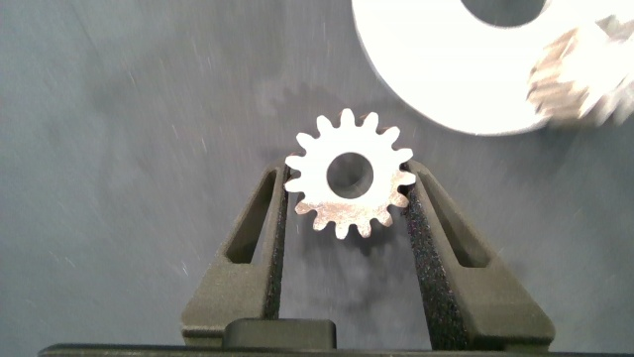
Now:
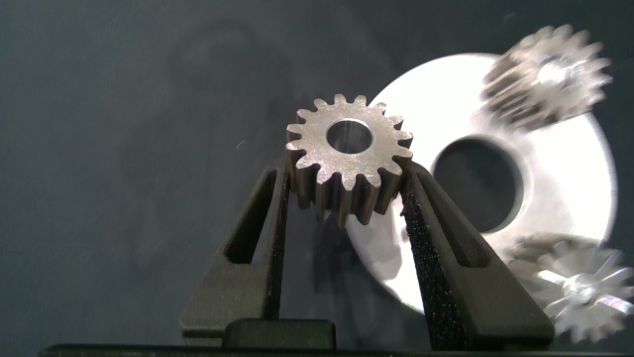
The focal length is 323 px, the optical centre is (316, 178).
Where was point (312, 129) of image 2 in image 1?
moved
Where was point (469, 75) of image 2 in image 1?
out of view
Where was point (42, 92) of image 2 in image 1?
out of view
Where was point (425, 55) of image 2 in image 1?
out of view
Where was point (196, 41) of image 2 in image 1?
out of view
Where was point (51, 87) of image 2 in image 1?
out of view
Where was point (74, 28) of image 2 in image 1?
out of view
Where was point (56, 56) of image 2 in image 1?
out of view
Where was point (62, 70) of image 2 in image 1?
out of view
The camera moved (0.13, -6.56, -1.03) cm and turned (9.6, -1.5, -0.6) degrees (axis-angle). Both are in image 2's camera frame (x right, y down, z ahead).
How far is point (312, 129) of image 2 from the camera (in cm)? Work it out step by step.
In image 1: it moved, so can't triangulate
Estimated depth ≈ 11.2 cm
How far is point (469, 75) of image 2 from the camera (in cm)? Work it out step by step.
In image 1: out of view, so can't triangulate
Estimated depth ≈ 17.5 cm
